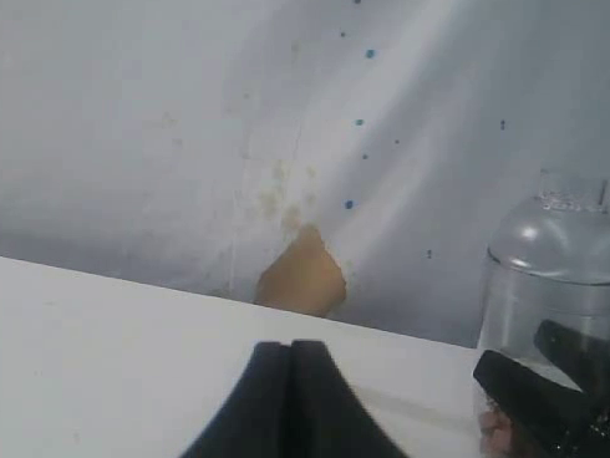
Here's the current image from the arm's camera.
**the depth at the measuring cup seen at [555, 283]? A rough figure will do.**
~40 cm

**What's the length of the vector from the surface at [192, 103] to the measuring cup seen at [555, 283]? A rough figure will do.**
~44 cm

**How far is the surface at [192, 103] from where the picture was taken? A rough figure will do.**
~68 cm

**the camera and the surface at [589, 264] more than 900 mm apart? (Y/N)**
N

